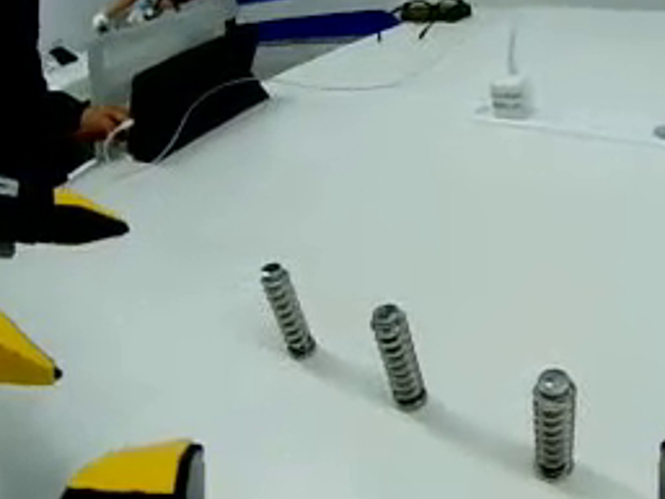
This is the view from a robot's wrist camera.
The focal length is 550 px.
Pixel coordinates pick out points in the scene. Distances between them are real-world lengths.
Operator: Could you work out the distance between the spot at pixel column 86, row 334 and the spot at pixel column 148, row 342? Tell me briefly.
Robot: Around 2.6 in, point to point.
Operator: Could you work out the distance between the spot at pixel column 492, row 389 and the spot at pixel column 593, row 81? Tell me briefly.
Robot: Around 18.5 in, point to point.
Operator: Could you work out the distance between the spot at pixel column 596, row 184 and the spot at pixel column 549, row 3? Tell me briefly.
Robot: Around 83.7 in, point to point.
Operator: Say whether the spot at pixel column 650, row 241 sits closer to the lens than the spot at pixel column 492, row 389 does. Answer yes or no.
Robot: No
Operator: i need the depth for the spot at pixel column 596, row 184
Tell me briefly.
Robot: The depth is 14.9 in.
